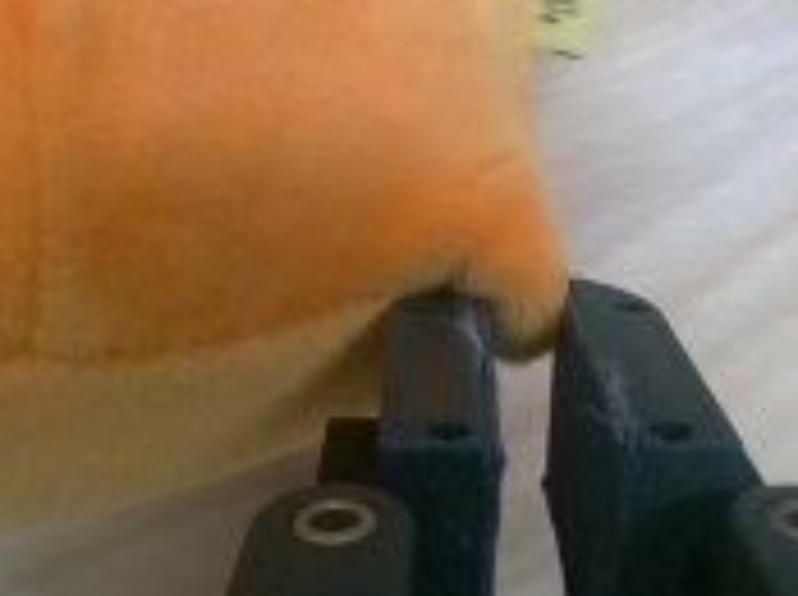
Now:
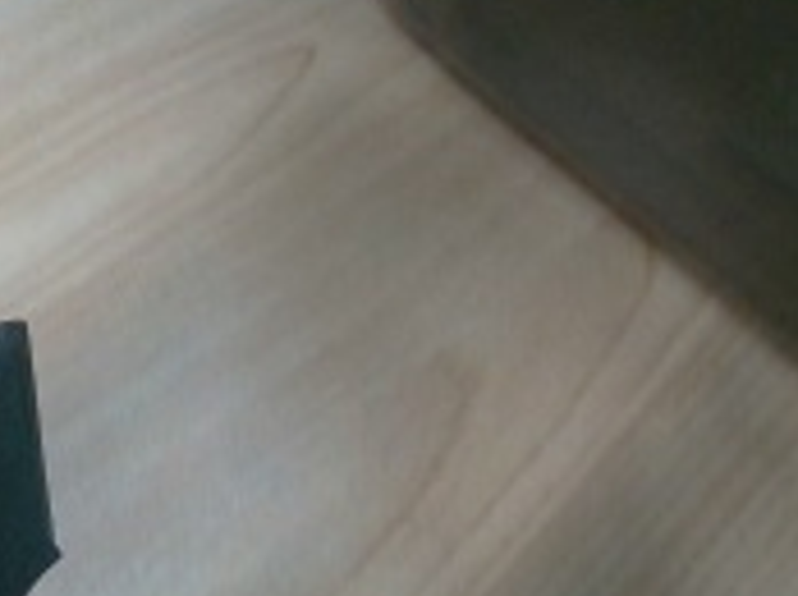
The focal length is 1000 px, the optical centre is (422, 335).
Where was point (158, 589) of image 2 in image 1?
out of view
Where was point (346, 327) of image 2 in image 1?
out of view
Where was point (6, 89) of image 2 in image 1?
out of view
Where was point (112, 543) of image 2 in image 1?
out of view
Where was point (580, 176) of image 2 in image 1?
out of view
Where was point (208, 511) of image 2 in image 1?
out of view
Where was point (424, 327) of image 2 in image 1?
out of view
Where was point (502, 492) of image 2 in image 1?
out of view
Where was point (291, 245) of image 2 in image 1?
out of view
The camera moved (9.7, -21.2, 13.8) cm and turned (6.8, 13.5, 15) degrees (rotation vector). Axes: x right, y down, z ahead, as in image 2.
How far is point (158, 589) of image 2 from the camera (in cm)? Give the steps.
Same point in image 1: out of view, so can't triangulate
Depth by eye ≈ 13.0 cm
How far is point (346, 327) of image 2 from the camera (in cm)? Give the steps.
Same point in image 1: out of view, so can't triangulate
Depth by eye ≈ 15.2 cm
